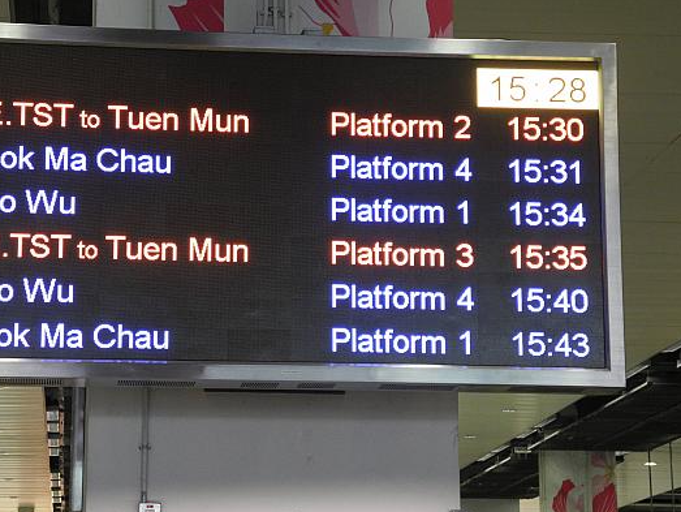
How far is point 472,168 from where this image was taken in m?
4.71

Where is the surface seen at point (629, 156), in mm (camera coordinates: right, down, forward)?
(2042, -699, 11112)

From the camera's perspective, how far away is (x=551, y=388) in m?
4.55

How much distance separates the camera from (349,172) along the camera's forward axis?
4656mm

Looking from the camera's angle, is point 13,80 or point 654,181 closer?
point 13,80

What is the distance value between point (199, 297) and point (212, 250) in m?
0.15

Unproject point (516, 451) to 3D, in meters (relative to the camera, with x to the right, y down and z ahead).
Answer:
(2.93, 3.26, 26.22)

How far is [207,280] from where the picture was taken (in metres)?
4.49

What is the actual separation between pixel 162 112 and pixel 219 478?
1216 mm

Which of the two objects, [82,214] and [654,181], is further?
[654,181]

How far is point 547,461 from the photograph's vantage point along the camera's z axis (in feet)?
84.9

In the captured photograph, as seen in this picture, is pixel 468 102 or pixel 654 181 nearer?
pixel 468 102

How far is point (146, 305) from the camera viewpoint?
441cm

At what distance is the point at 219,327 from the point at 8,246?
634 millimetres

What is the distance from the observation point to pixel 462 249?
15.1 feet

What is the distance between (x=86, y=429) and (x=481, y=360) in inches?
54.4

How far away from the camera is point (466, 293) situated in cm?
457

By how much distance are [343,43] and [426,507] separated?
1523mm

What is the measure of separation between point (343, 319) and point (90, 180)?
83cm

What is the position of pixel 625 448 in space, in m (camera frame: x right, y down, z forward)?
(4.62, 3.12, 25.50)

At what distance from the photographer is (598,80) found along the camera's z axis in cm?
487
